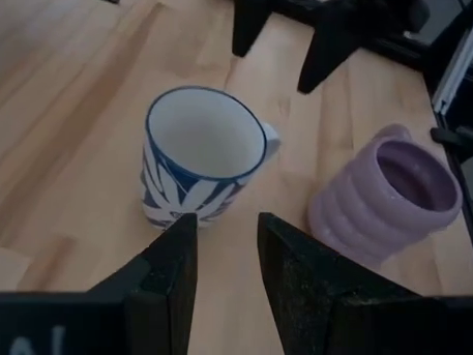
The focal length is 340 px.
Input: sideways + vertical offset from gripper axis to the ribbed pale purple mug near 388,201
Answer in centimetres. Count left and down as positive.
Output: -13.1, 5.1
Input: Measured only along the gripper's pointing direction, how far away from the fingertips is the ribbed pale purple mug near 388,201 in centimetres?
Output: 13.2
